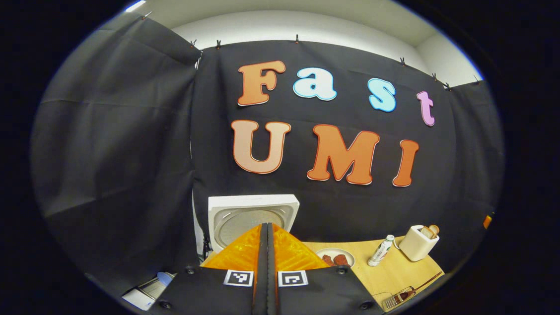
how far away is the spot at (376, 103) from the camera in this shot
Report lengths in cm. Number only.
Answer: 63.6
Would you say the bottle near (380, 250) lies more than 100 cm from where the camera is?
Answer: No
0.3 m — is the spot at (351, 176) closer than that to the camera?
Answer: No
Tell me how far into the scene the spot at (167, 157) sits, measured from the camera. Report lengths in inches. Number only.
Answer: 26.3
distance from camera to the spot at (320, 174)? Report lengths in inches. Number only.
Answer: 27.0
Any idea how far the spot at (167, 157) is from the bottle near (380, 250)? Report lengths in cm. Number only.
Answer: 115.1
